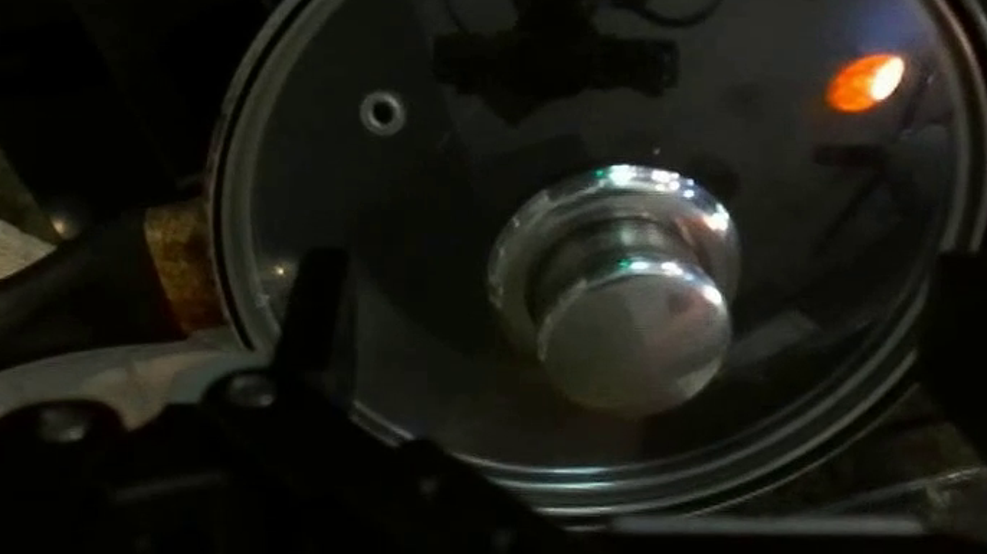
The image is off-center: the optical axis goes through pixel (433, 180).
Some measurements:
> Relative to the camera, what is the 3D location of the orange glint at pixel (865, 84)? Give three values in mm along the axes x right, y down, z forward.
(101, -23, 248)
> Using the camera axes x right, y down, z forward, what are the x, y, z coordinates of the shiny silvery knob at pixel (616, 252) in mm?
(40, 16, 233)
